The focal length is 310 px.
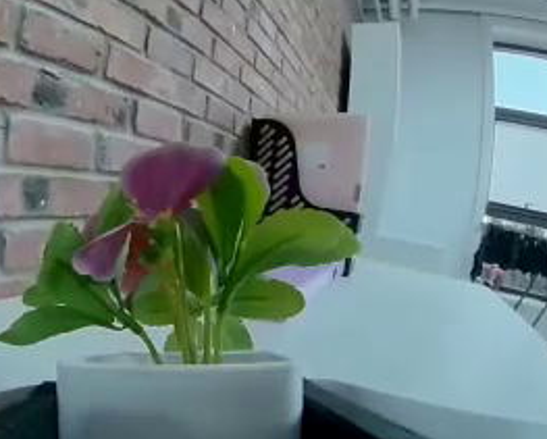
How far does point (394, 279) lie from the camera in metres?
0.707

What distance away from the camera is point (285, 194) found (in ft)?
2.314

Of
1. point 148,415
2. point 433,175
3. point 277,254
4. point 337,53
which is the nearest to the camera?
point 148,415

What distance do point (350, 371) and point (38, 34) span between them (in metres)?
0.453

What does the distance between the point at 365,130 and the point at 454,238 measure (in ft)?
7.999

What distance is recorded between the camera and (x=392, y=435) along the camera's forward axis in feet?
0.184

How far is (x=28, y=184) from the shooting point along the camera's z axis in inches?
10.06

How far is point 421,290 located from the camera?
0.655 meters

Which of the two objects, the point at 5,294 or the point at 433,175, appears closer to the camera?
the point at 5,294

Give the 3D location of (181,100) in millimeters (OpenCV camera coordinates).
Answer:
(-144, -200, 489)

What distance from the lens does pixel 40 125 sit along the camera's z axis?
0.852 feet

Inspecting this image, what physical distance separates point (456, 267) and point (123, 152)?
9.608ft

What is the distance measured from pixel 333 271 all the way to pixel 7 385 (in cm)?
51.4

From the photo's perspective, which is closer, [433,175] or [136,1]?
[136,1]

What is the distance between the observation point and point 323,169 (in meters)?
0.689

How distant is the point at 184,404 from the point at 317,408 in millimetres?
34

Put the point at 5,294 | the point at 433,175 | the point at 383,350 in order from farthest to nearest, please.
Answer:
the point at 433,175 → the point at 383,350 → the point at 5,294

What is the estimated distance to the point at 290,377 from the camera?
0.075 metres

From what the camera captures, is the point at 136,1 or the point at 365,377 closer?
the point at 365,377

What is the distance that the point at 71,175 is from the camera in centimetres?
30.9

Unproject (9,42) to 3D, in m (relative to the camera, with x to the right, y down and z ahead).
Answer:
(-0.241, -0.180, 0.207)

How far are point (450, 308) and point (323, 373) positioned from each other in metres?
0.391

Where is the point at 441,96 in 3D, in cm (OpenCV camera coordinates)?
(149.9, -103.7, 266.5)
